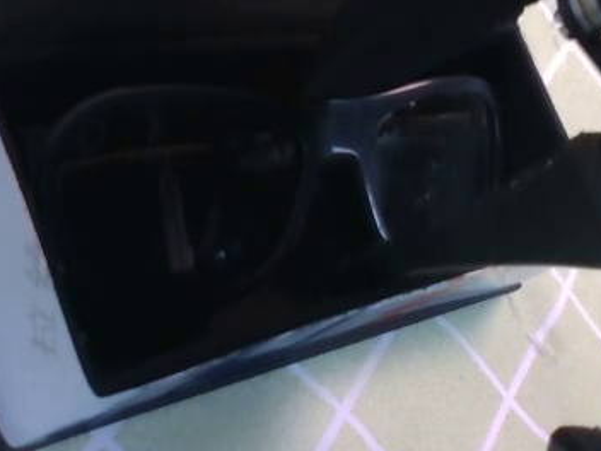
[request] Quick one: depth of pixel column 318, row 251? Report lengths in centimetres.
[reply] ~21.1cm
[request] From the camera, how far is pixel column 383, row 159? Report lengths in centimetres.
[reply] ~22.3cm
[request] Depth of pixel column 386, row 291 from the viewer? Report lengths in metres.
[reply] ~0.200m
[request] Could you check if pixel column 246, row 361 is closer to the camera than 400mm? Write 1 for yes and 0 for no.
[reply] 1
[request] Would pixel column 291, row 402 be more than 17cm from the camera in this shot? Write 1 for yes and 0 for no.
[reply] 1
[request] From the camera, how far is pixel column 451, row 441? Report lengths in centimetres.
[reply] ~24.9cm
